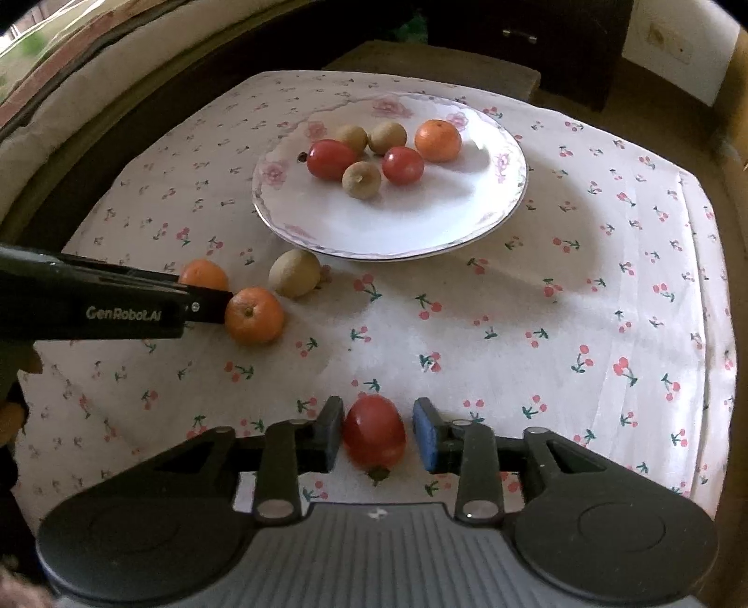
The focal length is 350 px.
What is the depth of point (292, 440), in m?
0.09
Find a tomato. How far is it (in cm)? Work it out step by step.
Pixel: (374, 432)
Edge pixels: (374, 394), (374, 468)
Size in pixels = 468 - 394 = 74 px
True size ≈ 3.0 cm
Depth = focal length × true size / size in pixels = 350 × 3.0 / 74 = 14.2 cm
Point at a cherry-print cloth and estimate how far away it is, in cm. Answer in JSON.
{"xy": [584, 304], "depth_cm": 18.5}
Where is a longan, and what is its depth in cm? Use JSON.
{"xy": [295, 272], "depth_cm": 18.9}
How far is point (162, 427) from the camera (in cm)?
17.8
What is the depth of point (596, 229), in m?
0.21
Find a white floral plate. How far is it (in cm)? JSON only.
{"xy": [398, 229], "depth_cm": 21.5}
